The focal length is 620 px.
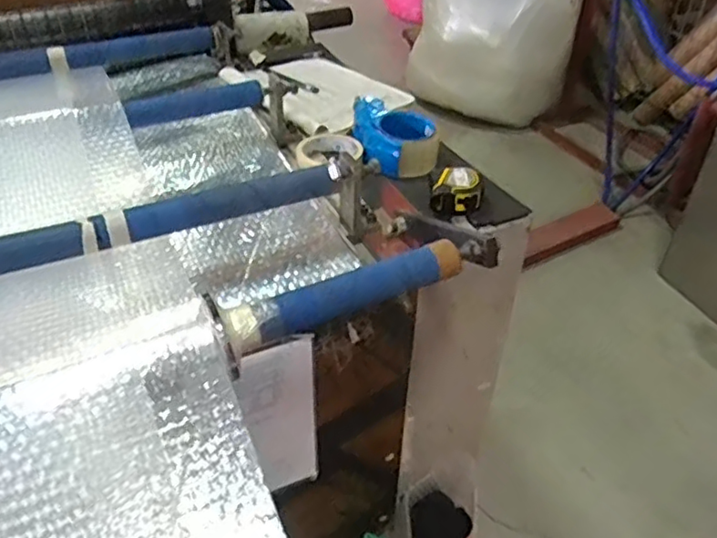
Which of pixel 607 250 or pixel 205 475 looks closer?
pixel 205 475

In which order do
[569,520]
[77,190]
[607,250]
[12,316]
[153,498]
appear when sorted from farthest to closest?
1. [607,250]
2. [569,520]
3. [77,190]
4. [12,316]
5. [153,498]

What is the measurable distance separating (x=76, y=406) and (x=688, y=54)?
101.29 inches

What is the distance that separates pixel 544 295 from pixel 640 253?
494 mm

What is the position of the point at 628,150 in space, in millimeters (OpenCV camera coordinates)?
(1119, -490, 2613)

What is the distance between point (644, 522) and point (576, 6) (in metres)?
1.75

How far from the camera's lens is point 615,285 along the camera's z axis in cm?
179.4

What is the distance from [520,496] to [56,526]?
3.517 ft

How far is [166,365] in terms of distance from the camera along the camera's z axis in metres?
0.47

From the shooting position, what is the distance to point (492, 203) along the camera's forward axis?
0.81 metres

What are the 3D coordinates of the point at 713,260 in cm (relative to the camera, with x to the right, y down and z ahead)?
(97.0, -2.4, 172.6)

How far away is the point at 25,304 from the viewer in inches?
23.10

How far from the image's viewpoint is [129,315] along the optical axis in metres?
0.64

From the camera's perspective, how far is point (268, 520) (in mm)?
425

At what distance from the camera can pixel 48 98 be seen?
0.98 m

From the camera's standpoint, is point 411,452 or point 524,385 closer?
point 411,452

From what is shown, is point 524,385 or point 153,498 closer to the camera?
point 153,498

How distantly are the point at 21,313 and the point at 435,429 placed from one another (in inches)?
25.79

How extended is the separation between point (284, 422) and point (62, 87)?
2.143 feet

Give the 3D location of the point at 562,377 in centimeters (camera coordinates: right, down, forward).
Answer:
(51.7, 27.4, 159.2)

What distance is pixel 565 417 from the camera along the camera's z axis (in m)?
1.52

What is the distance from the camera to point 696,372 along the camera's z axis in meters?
1.59

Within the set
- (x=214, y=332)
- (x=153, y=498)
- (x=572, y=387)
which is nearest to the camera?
(x=153, y=498)
